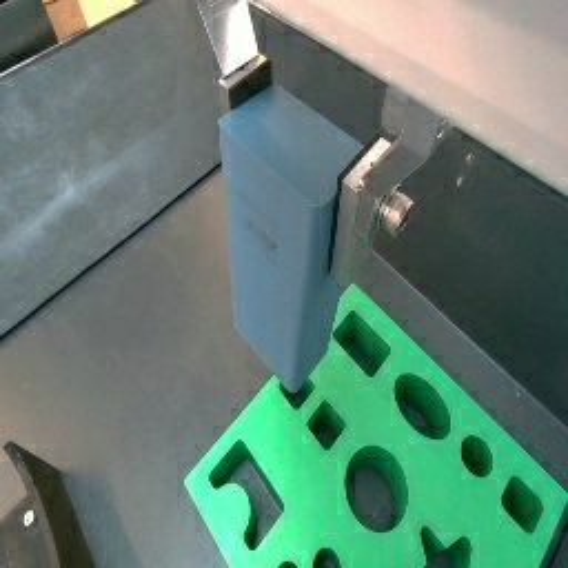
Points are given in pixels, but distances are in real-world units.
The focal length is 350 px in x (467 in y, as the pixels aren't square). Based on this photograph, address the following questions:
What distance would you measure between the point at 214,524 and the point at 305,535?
0.08 metres

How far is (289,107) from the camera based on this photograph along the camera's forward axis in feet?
0.45

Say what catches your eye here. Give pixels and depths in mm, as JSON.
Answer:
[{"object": "block", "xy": [278, 245], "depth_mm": 136}]

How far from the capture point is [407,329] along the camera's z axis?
41.3 cm

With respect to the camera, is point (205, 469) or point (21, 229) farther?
point (21, 229)

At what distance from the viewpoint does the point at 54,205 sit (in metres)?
0.47

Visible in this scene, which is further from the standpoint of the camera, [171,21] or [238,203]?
[171,21]

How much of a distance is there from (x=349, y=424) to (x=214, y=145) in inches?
15.57

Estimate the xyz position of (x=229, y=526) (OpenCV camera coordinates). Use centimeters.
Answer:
(-4.0, 15.2, 28.7)

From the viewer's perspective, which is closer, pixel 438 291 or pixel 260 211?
pixel 260 211

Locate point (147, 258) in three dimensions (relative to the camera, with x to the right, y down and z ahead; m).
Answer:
(-0.183, -0.027, 0.486)

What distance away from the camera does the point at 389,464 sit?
31.9cm

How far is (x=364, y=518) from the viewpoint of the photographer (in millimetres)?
325

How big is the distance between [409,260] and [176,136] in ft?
1.21

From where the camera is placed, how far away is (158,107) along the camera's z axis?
521 millimetres

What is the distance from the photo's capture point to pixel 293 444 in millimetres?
314

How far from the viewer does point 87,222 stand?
0.49 m

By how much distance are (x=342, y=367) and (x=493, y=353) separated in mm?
184
